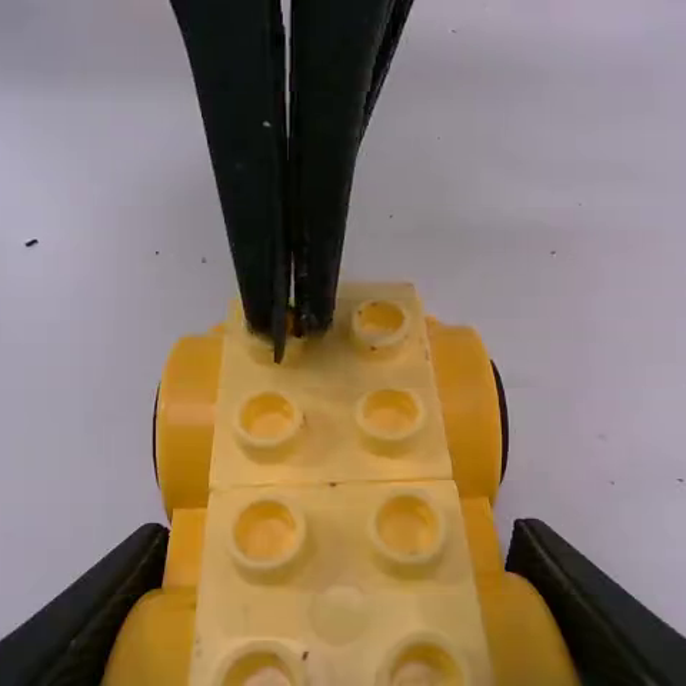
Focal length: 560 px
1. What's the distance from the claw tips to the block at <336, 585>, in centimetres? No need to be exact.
Distance is 3 centimetres.
